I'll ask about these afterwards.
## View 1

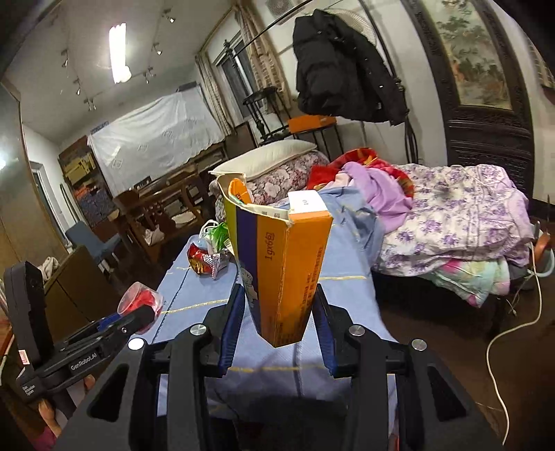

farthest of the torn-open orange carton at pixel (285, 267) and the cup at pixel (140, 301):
The cup
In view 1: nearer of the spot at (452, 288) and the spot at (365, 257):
The spot at (365, 257)
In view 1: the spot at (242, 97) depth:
2.465 m
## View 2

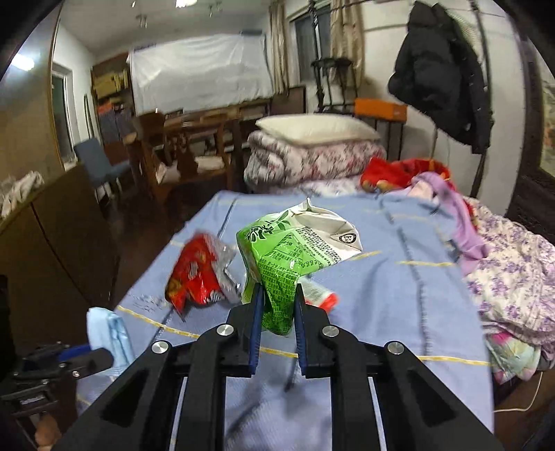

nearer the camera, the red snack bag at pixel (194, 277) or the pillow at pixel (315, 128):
The red snack bag
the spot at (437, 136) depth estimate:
0.941 m
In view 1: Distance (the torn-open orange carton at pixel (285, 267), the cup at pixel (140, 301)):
0.171 m
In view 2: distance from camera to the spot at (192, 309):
0.241 m
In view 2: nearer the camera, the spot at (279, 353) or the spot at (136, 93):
The spot at (279, 353)
